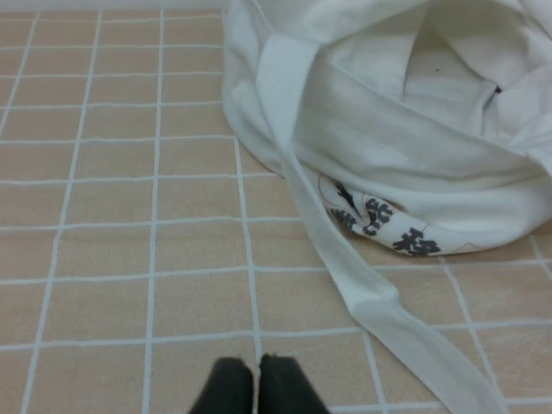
Pixel [81, 26] appears at a camera distance of 518 mm.
Pixel [106, 26] appears at a camera distance of 520 mm.
The picture puts pixel [537, 17] at a depth of 395 mm.
In terms of distance to the camera, between pixel [216, 288] and pixel [145, 396] the larger belongs to pixel [216, 288].
The estimated depth of pixel [274, 302] from the camera is 312 mm.
